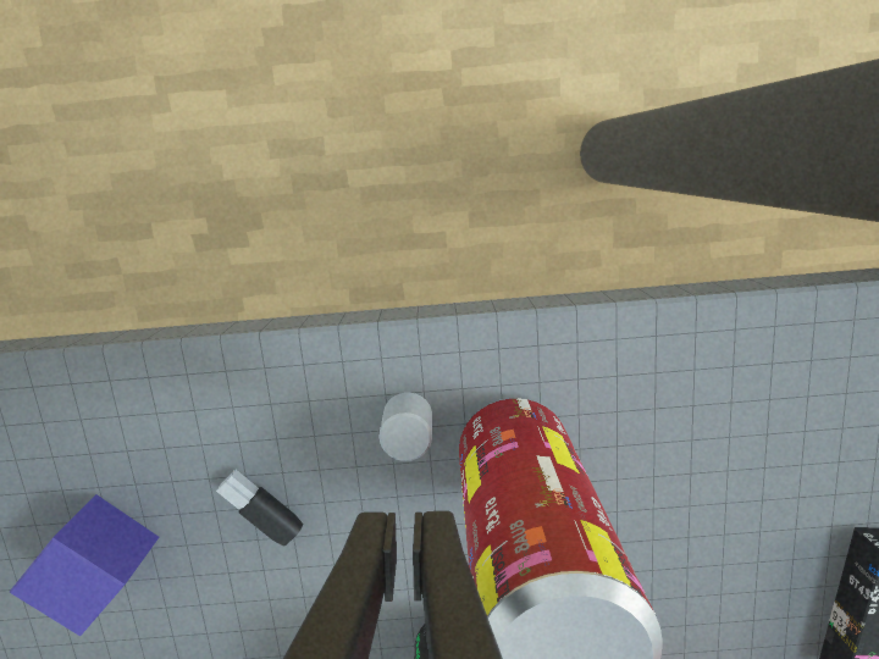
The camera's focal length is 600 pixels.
To aim at pixel (x=132, y=599), where should the TCP go, across and up or down? (Unit: centimeters)
15.2 centimeters to the left, 11.2 centimeters down
Tool tip moves 10 centimeters along its heading. Still short of the cube at pixel (x=84, y=565) afterwards?
Nope
How far left or right of the fingertips is the cube at pixel (x=84, y=565)? (Unit: centimeters)
14.8 centimeters to the left
How would you describe where the can at pixel (x=546, y=543) is, relative to the fingers, on all three gripper axes? (Unit: centimeters)
4.2 centimeters to the right, 0.3 centimeters down, 0.0 centimeters back
Hey, is the cylinder at pixel (x=407, y=427) within 16 centimeters of your fingertips right now?
Yep
Check the wrist cam and decide if the hand goes up or down to aim at pixel (x=781, y=625).
Down
